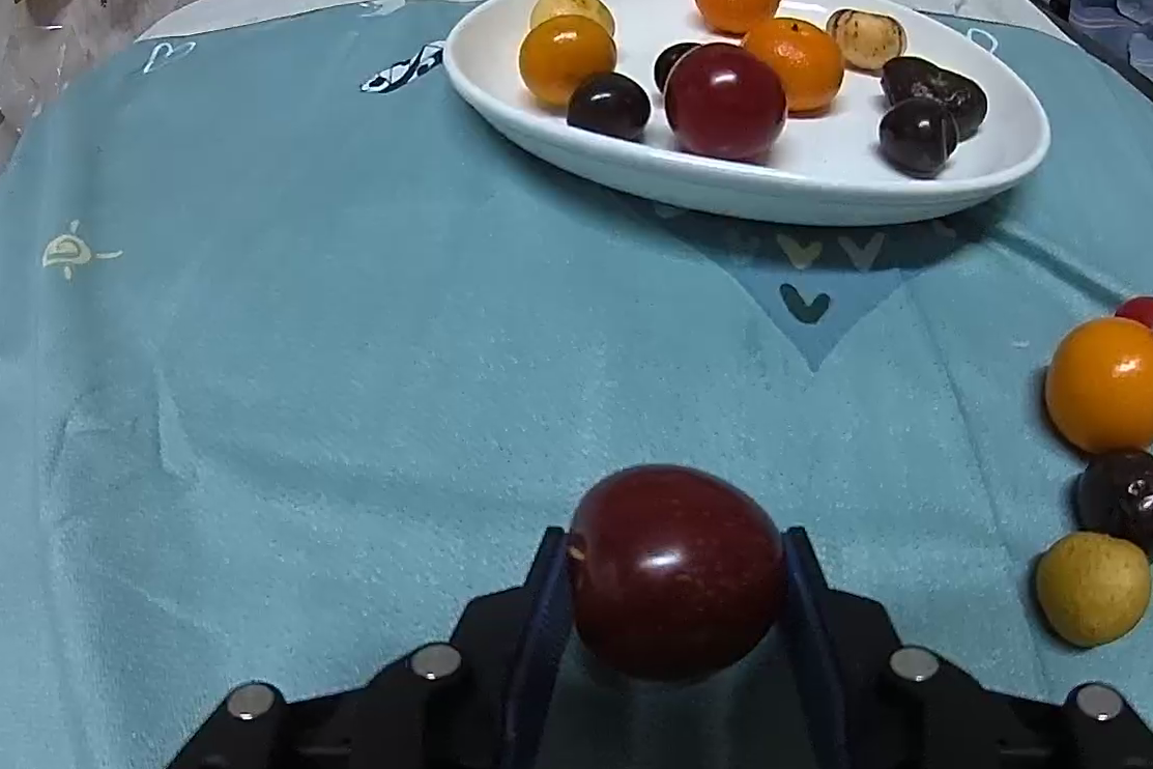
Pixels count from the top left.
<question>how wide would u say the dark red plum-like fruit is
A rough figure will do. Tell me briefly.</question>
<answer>About 0.04m across.</answer>
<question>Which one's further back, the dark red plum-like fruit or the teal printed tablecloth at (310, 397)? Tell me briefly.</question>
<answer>Looks like the teal printed tablecloth.</answer>
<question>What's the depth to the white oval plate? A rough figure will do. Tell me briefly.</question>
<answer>0.17m.</answer>
